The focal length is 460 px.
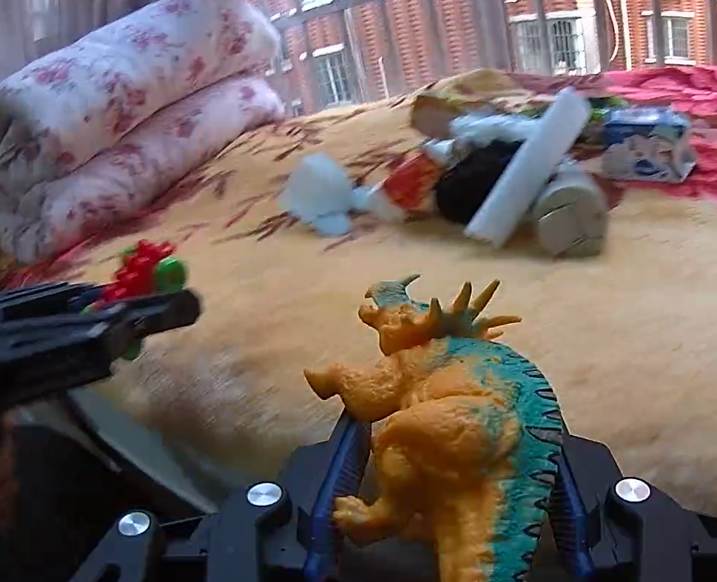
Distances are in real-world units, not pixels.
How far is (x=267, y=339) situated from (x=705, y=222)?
308mm

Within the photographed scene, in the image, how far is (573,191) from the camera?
0.24 meters

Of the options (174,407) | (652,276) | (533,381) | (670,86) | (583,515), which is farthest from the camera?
(670,86)

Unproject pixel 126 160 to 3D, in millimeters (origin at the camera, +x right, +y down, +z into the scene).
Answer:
(-365, -196, 617)

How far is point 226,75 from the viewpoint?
2.542 feet

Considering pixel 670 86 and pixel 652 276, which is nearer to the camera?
pixel 652 276

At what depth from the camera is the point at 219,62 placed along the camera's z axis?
0.73 meters

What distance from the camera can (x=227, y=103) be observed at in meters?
0.76

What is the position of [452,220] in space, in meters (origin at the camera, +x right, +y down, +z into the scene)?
(0.071, -0.054, 0.343)

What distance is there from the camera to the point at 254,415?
216 millimetres

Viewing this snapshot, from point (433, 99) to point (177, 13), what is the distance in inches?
23.18

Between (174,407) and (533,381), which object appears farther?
(174,407)

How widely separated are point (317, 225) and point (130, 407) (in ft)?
0.70

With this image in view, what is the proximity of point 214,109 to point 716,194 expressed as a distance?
29.82 inches

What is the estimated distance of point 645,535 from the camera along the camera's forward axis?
0.06 metres

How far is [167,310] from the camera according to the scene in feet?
0.66

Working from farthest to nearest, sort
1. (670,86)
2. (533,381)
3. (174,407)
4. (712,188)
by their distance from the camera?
1. (670,86)
2. (712,188)
3. (174,407)
4. (533,381)

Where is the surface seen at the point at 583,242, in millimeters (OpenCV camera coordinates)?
(136, -31, 253)

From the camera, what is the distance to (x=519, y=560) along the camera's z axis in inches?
2.82

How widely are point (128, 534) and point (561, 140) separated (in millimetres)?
289

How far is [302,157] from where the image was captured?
606mm

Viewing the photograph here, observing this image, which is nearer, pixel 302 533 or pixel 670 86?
pixel 302 533

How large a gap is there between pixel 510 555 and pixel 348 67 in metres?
1.05
